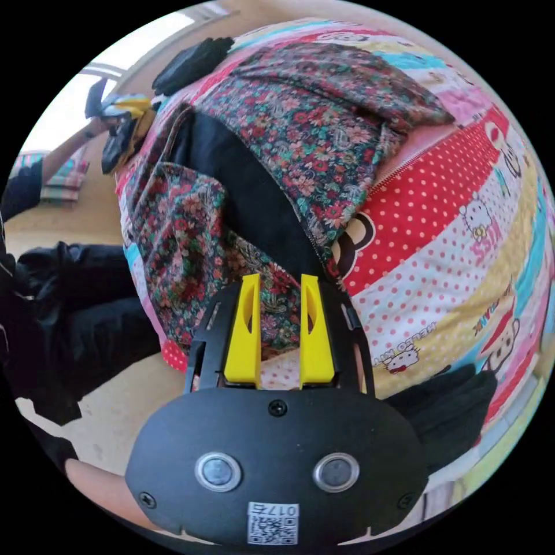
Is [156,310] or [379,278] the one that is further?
[156,310]

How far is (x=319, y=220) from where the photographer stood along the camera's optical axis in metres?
0.193

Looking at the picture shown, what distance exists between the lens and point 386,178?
166 mm

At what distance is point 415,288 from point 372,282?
6.6cm

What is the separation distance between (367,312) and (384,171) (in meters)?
0.200

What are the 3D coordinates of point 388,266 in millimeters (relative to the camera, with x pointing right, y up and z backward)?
(144, 21, -183)

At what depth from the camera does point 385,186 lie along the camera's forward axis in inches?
6.66

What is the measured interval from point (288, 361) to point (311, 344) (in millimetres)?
189

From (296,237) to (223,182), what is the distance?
0.150m

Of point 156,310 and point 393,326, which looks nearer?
point 393,326

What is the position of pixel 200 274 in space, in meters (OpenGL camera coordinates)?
(-0.125, 0.014, -0.239)

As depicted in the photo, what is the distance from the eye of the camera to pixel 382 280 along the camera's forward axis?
18.8 cm

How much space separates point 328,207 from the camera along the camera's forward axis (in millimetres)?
191

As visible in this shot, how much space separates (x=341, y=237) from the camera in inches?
7.69

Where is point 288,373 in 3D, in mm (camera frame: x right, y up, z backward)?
(15, -145, -238)

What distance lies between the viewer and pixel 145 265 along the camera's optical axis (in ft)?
0.899

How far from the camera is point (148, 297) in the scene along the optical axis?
300mm

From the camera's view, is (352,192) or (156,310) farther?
(156,310)

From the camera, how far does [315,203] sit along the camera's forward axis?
0.194m

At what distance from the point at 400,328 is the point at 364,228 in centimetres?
14.7

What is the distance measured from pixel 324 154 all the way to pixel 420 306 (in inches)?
10.04
